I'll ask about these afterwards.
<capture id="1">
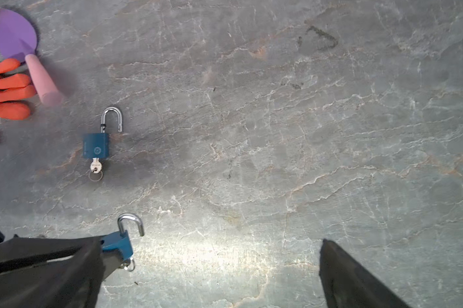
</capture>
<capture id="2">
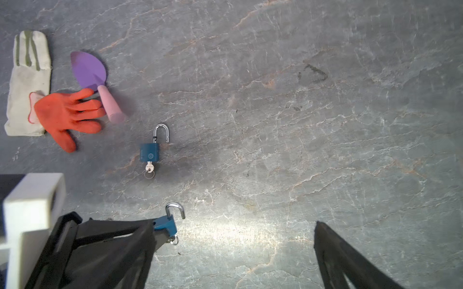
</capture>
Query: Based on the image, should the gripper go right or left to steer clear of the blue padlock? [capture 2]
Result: right
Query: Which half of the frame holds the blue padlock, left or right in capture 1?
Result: left
